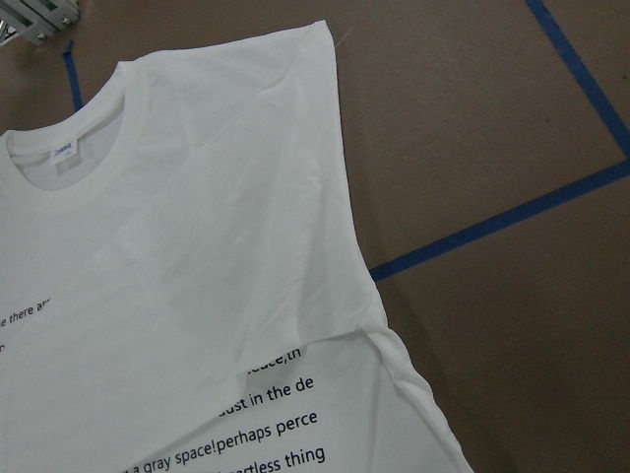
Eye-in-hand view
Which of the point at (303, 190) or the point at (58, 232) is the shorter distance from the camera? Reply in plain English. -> The point at (303, 190) is the nearer one.
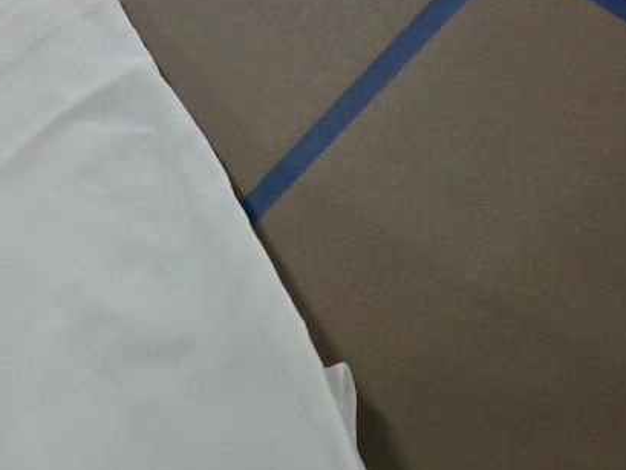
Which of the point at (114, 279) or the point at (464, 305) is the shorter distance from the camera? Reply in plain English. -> The point at (464, 305) is the nearer one.
